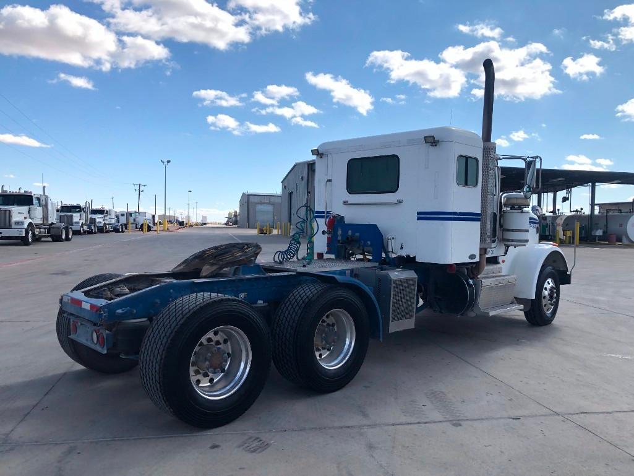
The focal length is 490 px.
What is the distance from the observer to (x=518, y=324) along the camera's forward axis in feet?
26.8

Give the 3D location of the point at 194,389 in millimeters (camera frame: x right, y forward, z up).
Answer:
(-940, 3756, -1159)

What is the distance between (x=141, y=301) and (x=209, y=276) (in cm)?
99

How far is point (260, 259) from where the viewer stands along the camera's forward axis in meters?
18.1

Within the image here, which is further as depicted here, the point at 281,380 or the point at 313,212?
the point at 313,212

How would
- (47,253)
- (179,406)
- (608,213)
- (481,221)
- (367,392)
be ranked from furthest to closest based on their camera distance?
(608,213)
(47,253)
(481,221)
(367,392)
(179,406)

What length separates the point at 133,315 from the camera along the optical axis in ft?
13.2

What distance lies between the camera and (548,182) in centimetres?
3123

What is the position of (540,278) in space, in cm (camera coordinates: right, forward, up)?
(350, 764, -64)

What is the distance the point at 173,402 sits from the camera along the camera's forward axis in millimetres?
3604

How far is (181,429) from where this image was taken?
3.87 m

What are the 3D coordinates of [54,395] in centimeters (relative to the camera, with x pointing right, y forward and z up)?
(-244, 455, -147)

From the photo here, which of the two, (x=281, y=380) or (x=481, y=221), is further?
(x=481, y=221)

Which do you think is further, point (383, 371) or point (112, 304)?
point (383, 371)

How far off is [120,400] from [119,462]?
1.20m

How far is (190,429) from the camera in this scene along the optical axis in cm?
386

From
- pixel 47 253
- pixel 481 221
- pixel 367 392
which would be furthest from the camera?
pixel 47 253

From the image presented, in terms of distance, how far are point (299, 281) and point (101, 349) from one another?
1.93 metres

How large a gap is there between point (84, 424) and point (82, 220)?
1503 inches

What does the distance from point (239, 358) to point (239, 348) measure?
0.28 ft

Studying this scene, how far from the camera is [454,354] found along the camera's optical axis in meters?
6.21

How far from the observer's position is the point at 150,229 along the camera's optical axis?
59.3m

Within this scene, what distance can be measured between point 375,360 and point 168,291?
9.15 ft
